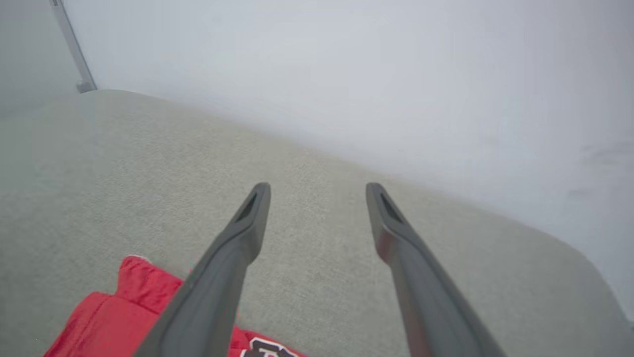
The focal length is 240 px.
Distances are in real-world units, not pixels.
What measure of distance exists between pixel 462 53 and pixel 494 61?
5.4 centimetres

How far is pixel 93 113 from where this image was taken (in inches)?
18.06

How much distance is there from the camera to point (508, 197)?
20.79 inches

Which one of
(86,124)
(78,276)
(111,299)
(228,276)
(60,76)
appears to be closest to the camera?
(228,276)

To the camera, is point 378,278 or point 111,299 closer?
point 111,299

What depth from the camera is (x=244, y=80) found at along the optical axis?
608 millimetres

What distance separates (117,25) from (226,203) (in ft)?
2.381

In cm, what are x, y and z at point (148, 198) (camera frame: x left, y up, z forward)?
(22.0, -2.9, 31.6)

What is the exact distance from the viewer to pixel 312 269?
0.274 metres

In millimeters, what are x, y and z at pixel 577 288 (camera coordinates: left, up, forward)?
(-364, -157, 316)

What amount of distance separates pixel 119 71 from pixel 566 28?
1.108m

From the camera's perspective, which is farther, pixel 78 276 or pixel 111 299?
pixel 78 276

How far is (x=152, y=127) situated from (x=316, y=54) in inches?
13.92

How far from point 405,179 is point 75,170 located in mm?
622

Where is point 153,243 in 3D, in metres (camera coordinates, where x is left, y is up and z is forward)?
(0.183, -0.076, 0.271)

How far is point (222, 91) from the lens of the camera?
0.652 metres

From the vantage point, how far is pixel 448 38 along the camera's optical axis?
41.9 cm

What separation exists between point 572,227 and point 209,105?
0.943 m

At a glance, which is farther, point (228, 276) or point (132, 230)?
point (132, 230)

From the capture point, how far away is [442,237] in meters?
0.344

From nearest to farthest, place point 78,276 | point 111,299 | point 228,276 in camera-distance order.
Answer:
1. point 228,276
2. point 111,299
3. point 78,276

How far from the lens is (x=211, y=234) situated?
289 mm

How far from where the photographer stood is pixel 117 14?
643mm
